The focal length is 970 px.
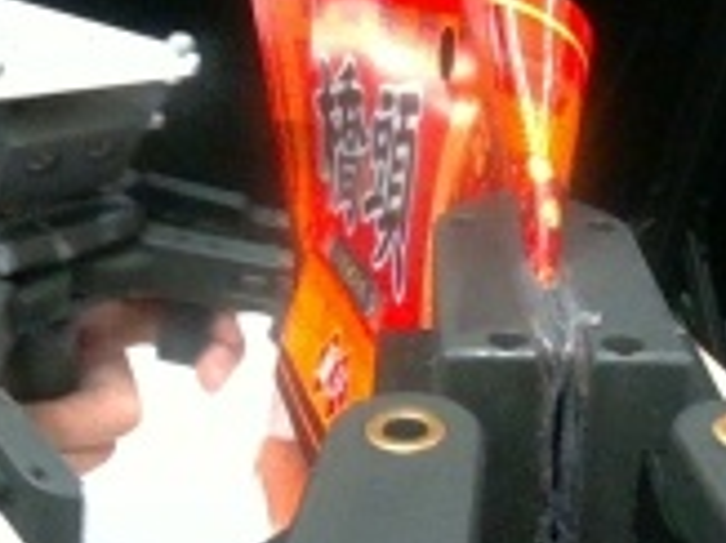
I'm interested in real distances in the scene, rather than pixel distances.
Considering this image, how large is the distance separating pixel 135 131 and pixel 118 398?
9.2 cm

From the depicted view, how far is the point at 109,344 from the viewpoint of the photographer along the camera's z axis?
1.070 ft

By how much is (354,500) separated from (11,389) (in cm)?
26.7

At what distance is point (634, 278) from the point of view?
0.303ft

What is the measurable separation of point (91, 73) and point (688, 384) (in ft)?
0.713

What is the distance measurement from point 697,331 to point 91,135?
1.651 meters

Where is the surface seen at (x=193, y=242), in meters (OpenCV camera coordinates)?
(-0.050, -0.009, 0.293)

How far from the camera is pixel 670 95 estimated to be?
165.7cm

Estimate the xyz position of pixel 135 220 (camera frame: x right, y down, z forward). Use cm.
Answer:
(-6.7, -1.6, 29.3)

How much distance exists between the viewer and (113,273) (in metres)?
0.286

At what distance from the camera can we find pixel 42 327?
279mm

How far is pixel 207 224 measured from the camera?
0.306m

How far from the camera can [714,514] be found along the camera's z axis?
6.5 centimetres

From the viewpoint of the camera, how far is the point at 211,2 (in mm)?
1282

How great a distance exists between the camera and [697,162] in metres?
1.682

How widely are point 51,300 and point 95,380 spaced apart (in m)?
0.051

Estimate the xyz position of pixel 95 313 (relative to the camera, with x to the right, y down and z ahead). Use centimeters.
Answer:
(-8.7, 1.4, 32.6)
